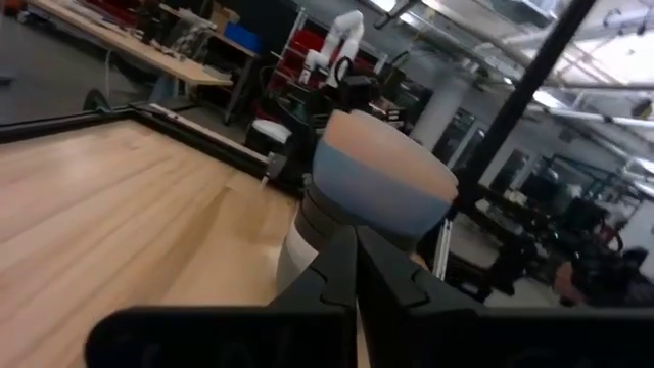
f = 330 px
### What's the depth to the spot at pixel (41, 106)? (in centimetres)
243

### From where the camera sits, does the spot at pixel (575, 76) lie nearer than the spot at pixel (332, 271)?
no

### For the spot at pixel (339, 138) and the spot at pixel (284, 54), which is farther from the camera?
spot at pixel (284, 54)

